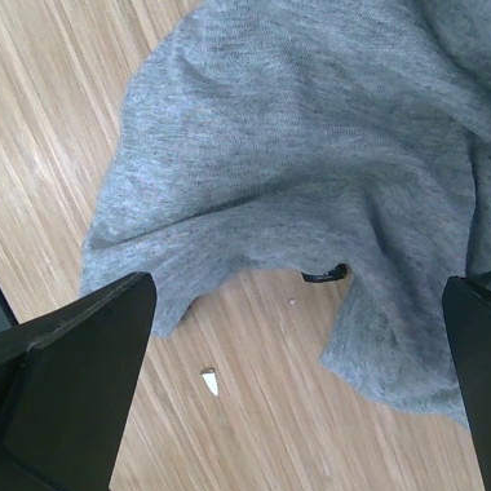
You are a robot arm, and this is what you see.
Does the part of the cloth at (419, 101) fall inside the left half of the frame?
A: no B: yes
-> A
Which image half, left or right, should the arm drop a lid in so it is on the other side from the part of the cloth at (419, 101)?
A: right B: left
-> B
